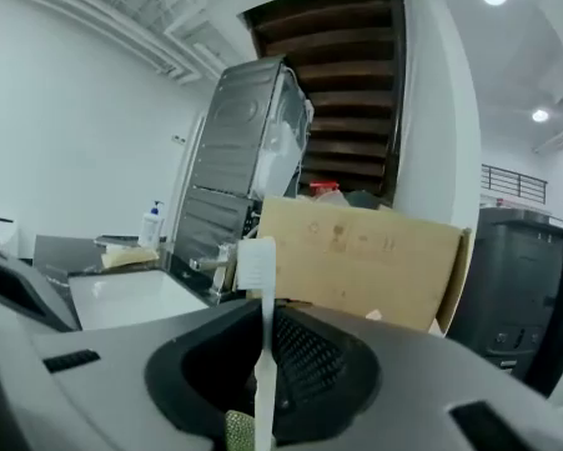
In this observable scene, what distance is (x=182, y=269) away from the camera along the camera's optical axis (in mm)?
607

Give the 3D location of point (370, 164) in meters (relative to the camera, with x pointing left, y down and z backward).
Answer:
(-0.982, -0.653, -1.904)

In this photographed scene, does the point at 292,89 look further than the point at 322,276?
Yes

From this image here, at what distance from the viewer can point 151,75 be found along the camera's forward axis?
1553mm

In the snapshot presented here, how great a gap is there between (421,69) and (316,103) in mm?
943

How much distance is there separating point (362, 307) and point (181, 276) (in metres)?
0.53

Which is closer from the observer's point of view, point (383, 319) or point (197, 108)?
point (383, 319)

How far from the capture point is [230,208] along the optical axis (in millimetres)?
897

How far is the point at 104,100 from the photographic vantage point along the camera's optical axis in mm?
1247

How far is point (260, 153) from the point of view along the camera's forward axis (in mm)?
847

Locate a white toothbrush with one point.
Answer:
(264, 362)

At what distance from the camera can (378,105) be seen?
133.5 centimetres

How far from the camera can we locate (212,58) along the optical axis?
4.894 feet

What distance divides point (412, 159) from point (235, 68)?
56.08 inches

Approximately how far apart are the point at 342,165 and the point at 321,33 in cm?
134.5

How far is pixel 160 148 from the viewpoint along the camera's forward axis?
79.23 inches

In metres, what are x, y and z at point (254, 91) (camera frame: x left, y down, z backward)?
(0.140, -0.715, -0.855)

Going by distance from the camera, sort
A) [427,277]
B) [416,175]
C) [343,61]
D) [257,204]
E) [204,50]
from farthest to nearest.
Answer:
[204,50], [343,61], [416,175], [257,204], [427,277]
